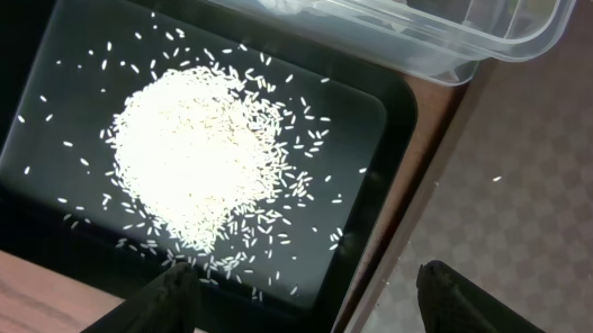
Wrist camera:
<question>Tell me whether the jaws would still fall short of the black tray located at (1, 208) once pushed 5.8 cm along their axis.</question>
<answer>Yes.</answer>
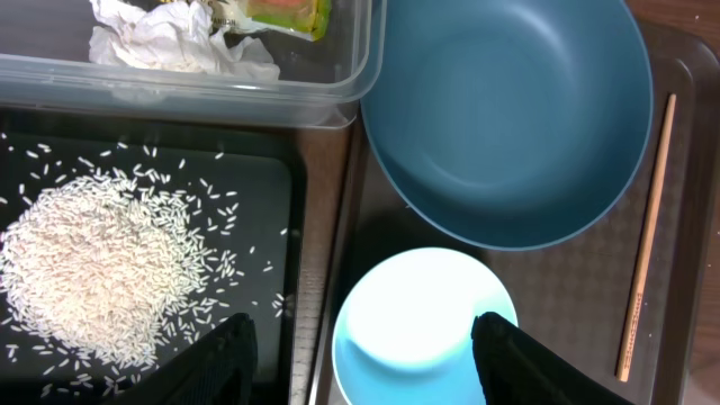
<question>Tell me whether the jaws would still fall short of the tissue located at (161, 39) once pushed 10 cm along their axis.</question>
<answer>Yes.</answer>
